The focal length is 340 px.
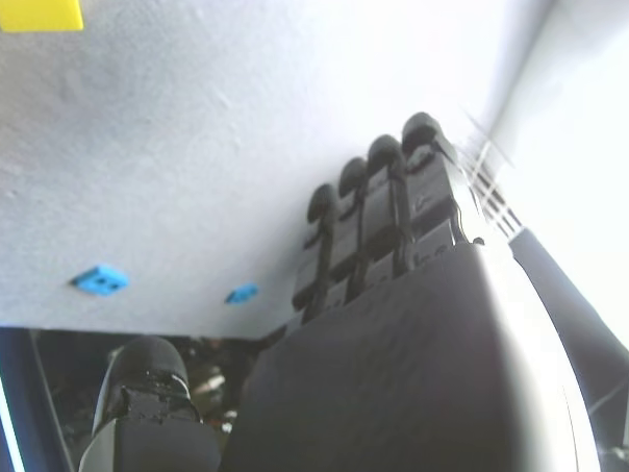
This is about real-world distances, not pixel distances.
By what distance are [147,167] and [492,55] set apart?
14.36 inches

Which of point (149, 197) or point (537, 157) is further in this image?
point (537, 157)

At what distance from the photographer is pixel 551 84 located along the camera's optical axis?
0.41 meters

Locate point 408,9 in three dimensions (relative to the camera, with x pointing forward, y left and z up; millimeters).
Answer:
(259, -70, 168)

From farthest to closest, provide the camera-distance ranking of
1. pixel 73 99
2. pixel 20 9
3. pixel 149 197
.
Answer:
pixel 149 197
pixel 73 99
pixel 20 9

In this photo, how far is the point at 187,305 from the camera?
0.49 meters

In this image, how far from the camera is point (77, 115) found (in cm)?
19.5

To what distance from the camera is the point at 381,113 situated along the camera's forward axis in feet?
1.14

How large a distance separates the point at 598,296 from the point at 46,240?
2.532 ft

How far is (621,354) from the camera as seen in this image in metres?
0.58

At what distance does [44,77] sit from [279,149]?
0.17 m

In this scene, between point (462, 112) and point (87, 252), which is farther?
point (462, 112)

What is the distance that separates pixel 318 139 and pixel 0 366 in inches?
22.10

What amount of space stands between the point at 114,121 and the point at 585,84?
463mm

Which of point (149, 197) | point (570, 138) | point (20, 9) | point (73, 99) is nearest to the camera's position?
point (20, 9)

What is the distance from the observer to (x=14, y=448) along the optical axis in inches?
17.36

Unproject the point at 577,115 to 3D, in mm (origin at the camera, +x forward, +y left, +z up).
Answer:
(408, -321, 148)

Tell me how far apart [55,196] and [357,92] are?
0.24 m

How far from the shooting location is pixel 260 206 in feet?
1.22

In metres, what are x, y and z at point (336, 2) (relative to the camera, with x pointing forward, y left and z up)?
(0.223, -0.014, 0.148)

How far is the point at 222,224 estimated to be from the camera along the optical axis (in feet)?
1.19

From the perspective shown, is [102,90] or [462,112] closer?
[102,90]

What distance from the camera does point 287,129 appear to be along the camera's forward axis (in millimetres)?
294
